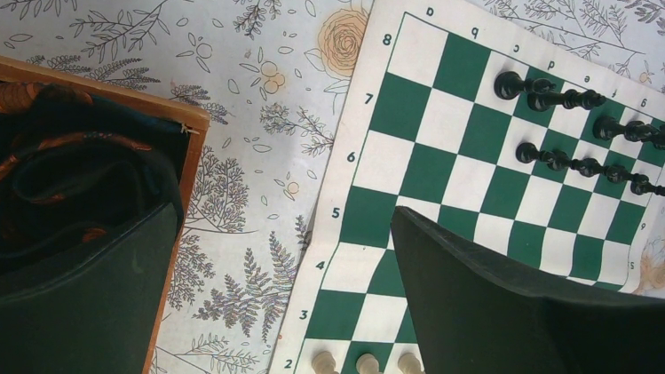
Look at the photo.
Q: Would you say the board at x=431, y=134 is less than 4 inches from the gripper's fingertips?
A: No.
